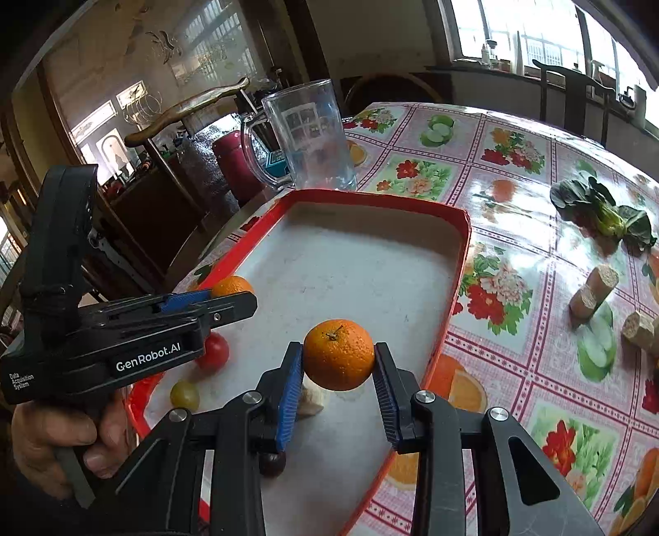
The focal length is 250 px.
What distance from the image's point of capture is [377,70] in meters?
1.182

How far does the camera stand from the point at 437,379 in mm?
147

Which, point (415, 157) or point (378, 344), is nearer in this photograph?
point (378, 344)

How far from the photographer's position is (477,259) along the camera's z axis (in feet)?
0.650

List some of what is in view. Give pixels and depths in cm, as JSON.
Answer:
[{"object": "dark fruit", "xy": [272, 464], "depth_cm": 11.7}]

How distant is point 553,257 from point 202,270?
1.283 ft

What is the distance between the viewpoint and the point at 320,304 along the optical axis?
0.207m

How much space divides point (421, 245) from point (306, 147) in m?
0.167

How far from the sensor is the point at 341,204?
0.266m

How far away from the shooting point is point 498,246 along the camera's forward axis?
0.200 metres

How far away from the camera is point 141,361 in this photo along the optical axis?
0.078m

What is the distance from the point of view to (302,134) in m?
0.243

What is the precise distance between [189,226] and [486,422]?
1.220m

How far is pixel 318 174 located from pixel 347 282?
14.5 centimetres

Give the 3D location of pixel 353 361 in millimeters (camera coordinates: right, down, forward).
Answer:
(7, 33, 105)

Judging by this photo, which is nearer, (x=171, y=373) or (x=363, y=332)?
(x=363, y=332)

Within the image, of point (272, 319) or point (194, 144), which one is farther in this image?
point (194, 144)

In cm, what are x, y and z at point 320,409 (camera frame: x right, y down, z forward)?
(-1.0, 8.1, 15.0)
